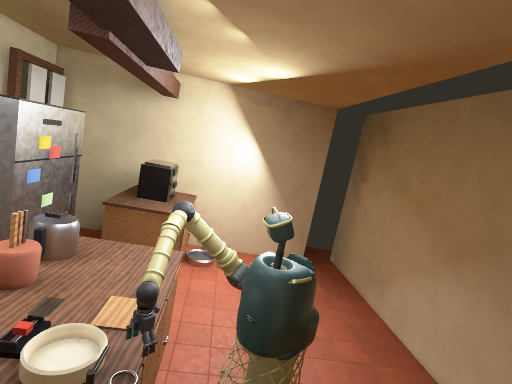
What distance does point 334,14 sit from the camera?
1884 mm

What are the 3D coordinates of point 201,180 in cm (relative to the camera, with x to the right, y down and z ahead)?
(-95.6, -20.2, 516.0)

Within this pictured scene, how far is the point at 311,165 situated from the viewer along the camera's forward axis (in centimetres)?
531.1

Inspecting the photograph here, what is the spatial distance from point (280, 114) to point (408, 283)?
3225mm

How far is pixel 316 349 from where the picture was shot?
3.122 metres

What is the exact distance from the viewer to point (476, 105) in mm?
3122

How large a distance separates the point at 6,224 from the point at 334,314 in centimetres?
370.3

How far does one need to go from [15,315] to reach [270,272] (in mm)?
1266

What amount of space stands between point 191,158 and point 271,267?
3785 mm

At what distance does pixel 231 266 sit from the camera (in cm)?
164.2

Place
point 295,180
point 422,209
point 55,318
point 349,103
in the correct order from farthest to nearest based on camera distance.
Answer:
point 295,180 > point 349,103 > point 422,209 > point 55,318

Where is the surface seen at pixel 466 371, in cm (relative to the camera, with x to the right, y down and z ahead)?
(193.0, 164.6, 269.7)

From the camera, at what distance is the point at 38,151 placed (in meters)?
2.638

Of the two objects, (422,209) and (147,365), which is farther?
(422,209)

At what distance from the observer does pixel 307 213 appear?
17.915ft

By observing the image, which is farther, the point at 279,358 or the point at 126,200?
the point at 126,200

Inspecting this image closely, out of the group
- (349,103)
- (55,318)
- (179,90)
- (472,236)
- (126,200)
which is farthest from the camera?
(179,90)

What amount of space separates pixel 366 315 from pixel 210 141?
11.807ft

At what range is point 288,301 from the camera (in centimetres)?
147.3

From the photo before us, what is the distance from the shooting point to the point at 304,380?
2656mm

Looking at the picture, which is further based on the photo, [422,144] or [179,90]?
[179,90]

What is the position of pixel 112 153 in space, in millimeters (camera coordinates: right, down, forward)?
(-2407, -646, 4934)

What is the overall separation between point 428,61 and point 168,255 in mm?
2417
